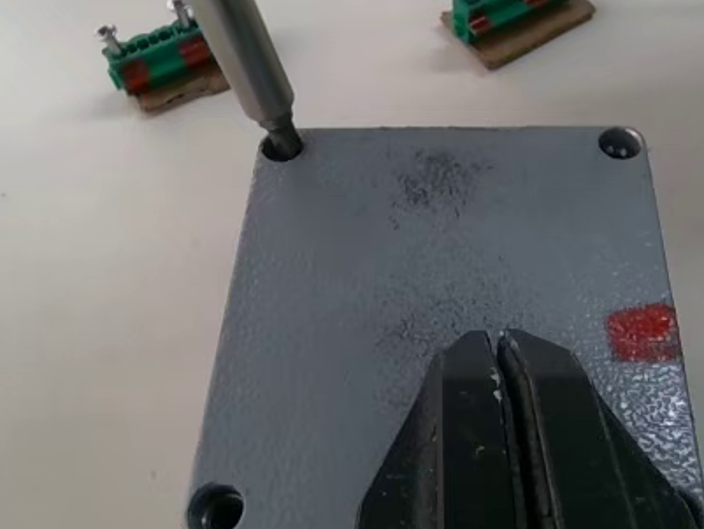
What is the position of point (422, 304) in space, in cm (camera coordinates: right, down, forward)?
(1.1, 0.7, 11.2)

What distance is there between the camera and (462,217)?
0.394ft

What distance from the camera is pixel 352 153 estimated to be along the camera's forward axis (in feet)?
0.428

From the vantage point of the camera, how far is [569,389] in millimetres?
75

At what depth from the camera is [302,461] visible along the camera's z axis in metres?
0.101

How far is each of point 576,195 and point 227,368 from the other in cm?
6.6

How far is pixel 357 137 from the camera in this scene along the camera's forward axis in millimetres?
132

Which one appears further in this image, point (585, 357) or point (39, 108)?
point (39, 108)

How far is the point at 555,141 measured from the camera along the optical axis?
0.413 ft

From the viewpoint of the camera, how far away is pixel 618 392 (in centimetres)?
9.8

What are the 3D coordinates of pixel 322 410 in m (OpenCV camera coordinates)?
(-0.004, 0.022, 0.104)

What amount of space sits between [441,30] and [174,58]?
0.291 ft

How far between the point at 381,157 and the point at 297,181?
0.053 feet

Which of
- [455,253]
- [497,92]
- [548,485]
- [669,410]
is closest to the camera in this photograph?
[548,485]

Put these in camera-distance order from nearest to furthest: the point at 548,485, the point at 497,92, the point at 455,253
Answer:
the point at 548,485 < the point at 455,253 < the point at 497,92

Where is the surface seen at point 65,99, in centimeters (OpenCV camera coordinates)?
(-9.8, -5.6, 25.1)

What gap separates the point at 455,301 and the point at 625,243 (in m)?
0.030

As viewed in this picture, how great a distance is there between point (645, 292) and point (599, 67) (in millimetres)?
138

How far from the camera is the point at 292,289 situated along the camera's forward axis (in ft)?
0.383

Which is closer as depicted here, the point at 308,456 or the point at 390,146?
the point at 308,456

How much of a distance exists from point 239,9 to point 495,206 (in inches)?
2.08

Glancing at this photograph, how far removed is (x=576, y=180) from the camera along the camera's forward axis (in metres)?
0.120

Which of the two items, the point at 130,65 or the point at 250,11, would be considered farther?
the point at 130,65
